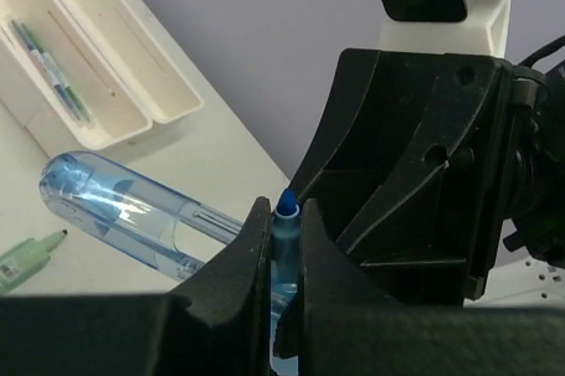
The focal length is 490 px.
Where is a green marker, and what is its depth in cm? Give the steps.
Position in the image: (14, 267)
Opposite edges: (3, 255), (23, 282)
Apparent span = √((23 − 3)² + (282 − 255)²) = 34 px
Actual span ≈ 2.7 cm
Depth = focal length × actual span / apparent span = 490 × 2.7 / 34 = 38.9 cm
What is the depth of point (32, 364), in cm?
3.3
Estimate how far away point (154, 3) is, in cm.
80.0
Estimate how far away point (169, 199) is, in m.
0.14
